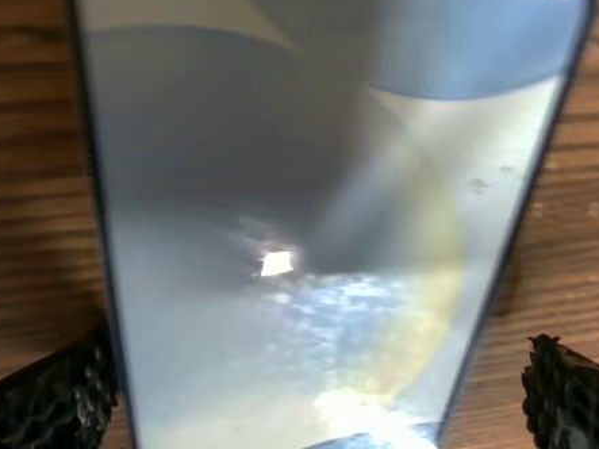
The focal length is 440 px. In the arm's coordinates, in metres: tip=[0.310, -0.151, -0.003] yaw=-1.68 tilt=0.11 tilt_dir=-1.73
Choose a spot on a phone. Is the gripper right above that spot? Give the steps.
Phone: pixel (323, 96)
Where the gripper would land: (321, 355)
Gap right in the image ≈ 0.000 m
Gap up in the image ≈ 0.057 m
Image right, in the arm's axes = (cos(yaw), sin(yaw)) = (cos(-1.68), sin(-1.68)) = (-0.109, -0.994)
Image up, in the arm's axes = (-sin(yaw), cos(yaw)) = (0.994, -0.109)
Move = gap right × image right + gap up × image up = 0.000 × (-0.109, -0.994) + 0.057 × (0.994, -0.109) = (0.057, -0.006) m
Target = tip + move = (0.310, -0.151) + (0.057, -0.006) = (0.367, -0.157) m
Length of the move = √(0.057² + (-0.006)²) = 0.057 m
Lined up (within 0.02 m)? 0.057 ≥ 0.02, so no
